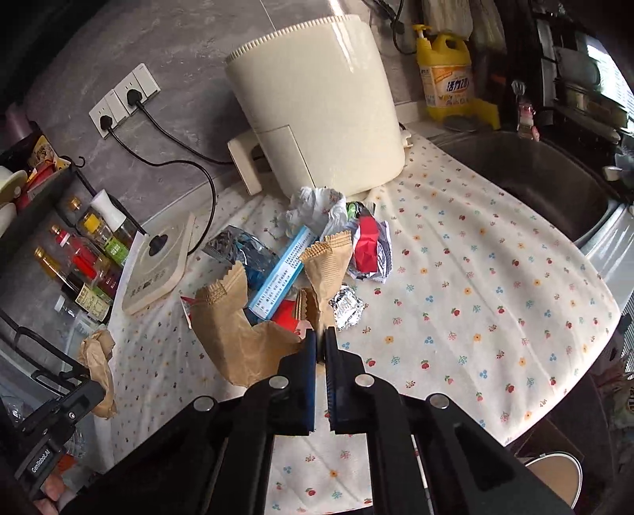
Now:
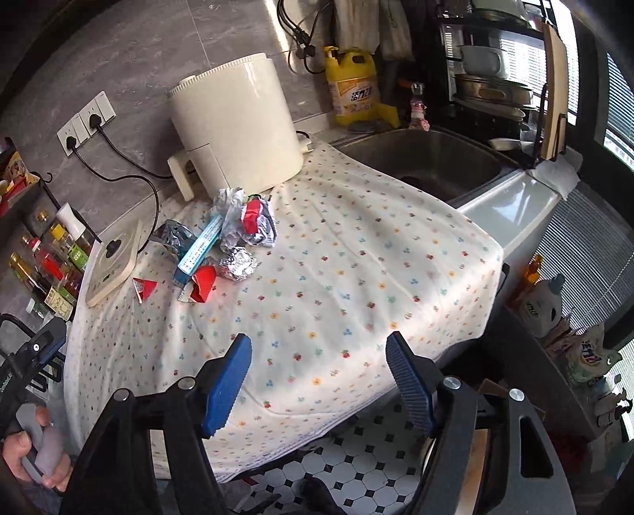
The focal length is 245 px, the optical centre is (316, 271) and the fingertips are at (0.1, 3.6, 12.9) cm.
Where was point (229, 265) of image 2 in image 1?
[331, 314]
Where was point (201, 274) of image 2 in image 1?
[281, 313]
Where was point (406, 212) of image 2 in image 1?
[543, 256]
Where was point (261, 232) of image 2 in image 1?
[378, 269]
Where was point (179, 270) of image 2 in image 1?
[251, 313]
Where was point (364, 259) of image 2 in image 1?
[503, 320]
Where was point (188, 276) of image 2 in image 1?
[264, 320]
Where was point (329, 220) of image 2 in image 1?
[455, 252]
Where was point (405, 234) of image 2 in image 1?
[546, 289]
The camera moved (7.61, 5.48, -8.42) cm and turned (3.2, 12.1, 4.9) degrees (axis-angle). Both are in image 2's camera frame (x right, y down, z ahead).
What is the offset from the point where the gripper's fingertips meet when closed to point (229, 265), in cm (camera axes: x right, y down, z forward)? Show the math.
Match in image 1: (331, 314)
Lens distortion: small
With the camera's turn undone = (331, 314) rotated by (-3.2, -12.1, -4.9) degrees = (283, 329)
Shift in y = 329 − 265 = 64 px
Pixels from centre = 329 − 271 = 58 px
Depth = (focal length × move down − pixels from centre × move ahead) / shift = (245 × 5.48 − 58 × (-8.42)) / 64 = (1342.6 − (-488.36)) / 64 = 1830.96 / 64 = 28.6 cm
Right of the camera ≈ -10.7 cm
Down from the camera ≈ -0.8 cm
From the fingertips = (right, down, depth) − fingertips = (-10.7, -0.8, 28.6) − (0.1, 3.6, 12.9) = (-10.8, -4.4, 15.7) cm
Would the fingertips close on that exact spot? no
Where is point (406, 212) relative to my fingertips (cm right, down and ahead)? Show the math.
Match in image 1: (543, 256)
Lens distortion: too large to triangulate
Depth ≈ 30.4 cm
Right of the camera ≈ 12.0 cm
Down from the camera ≈ -7.9 cm
From the fingertips = (right, down, depth) − fingertips = (12.0, -7.9, 30.4) − (0.1, 3.6, 12.9) = (11.9, -11.5, 17.5) cm
Would the fingertips close on that exact spot? no
